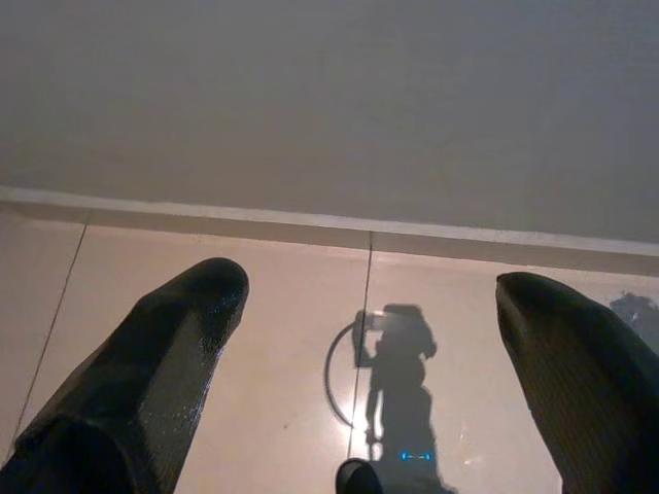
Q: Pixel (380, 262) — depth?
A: 27.9 inches
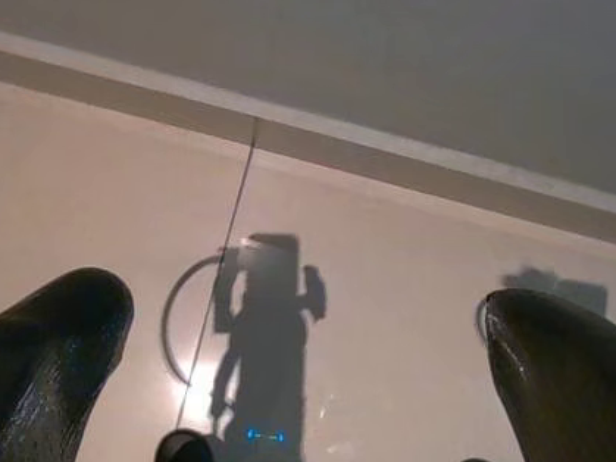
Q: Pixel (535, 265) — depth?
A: 28.0 inches
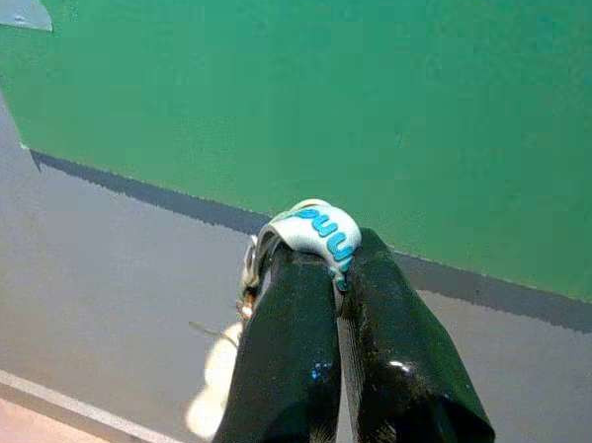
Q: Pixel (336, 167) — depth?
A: 9.5 inches
